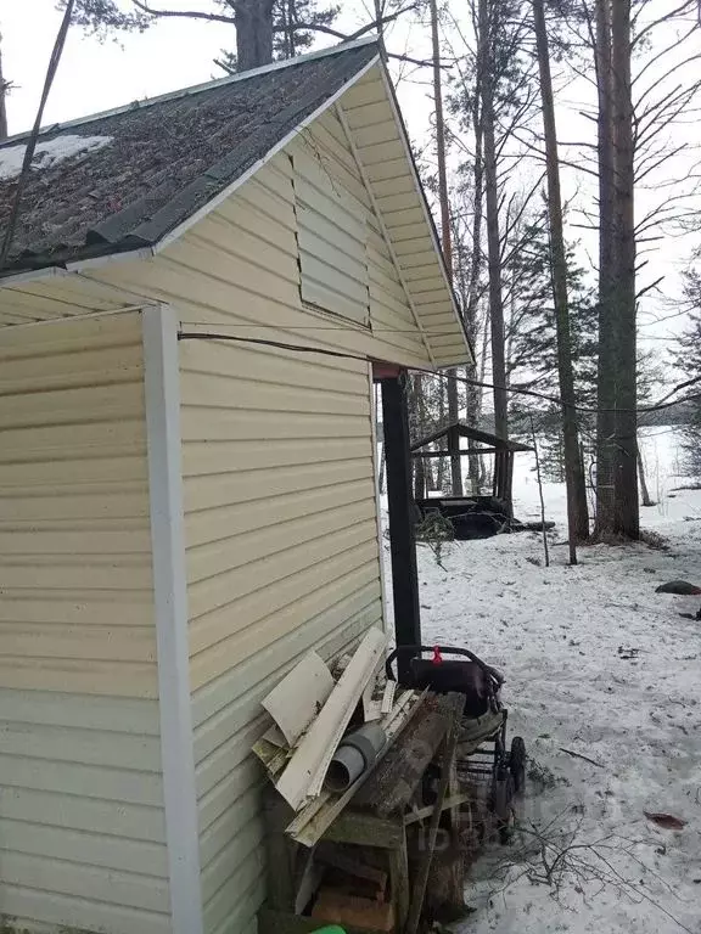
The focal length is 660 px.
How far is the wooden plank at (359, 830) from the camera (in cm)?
298.6
